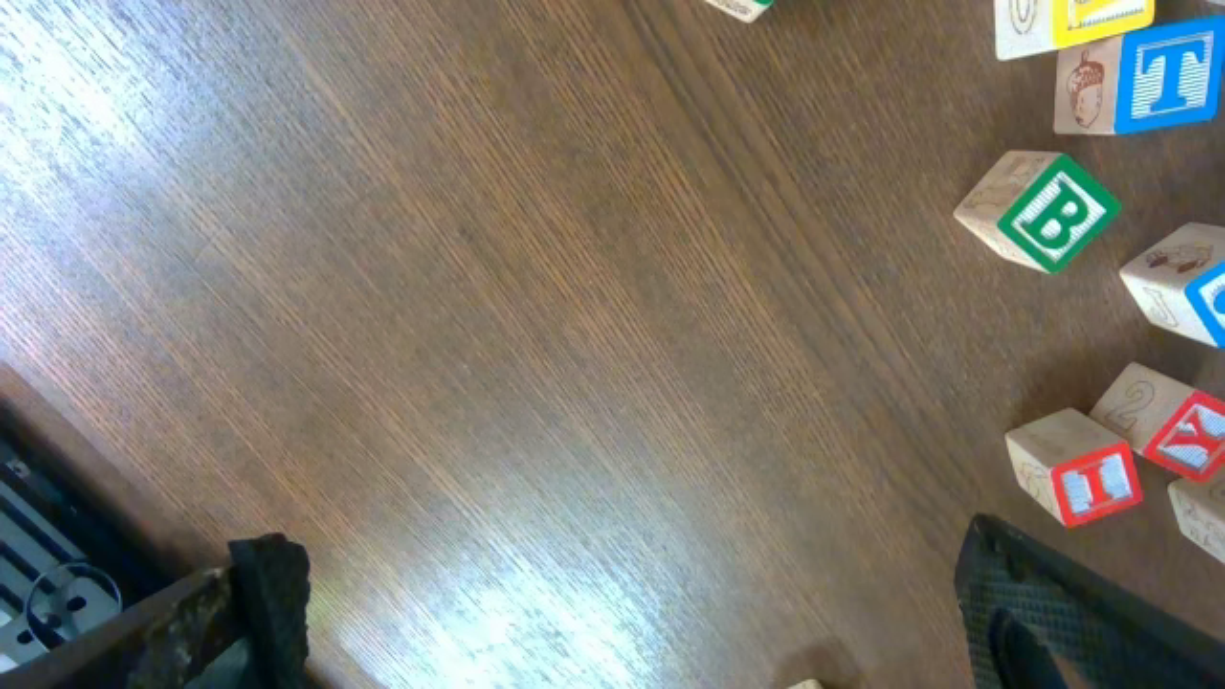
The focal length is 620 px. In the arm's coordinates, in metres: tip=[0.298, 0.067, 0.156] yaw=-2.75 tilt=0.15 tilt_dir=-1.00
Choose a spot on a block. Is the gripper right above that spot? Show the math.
Block: at (1074, 467)
Where the gripper would land: (622, 304)
Gap right in the image: about 0.178 m
Gap up in the image: about -0.054 m
Image right, in the arm's axes = (cos(yaw), sin(yaw)) = (cos(-2.75), sin(-2.75)) = (-0.924, -0.382)
Image up, in the arm's axes = (-sin(yaw), cos(yaw)) = (0.382, -0.924)
Move = gap right * image right + gap up * image up = 0.178 * (-0.924, -0.382) + (-0.054) * (0.382, -0.924) = (-0.185, -0.018) m
New position = tip + move = (0.298, 0.067) + (-0.185, -0.018) = (0.113, 0.049) m
Distance to move = sqrt((-0.185)^2 + (-0.018)^2) = 0.186 m
Lined up (within 0.02 m)? 0.186 >= 0.02, so no
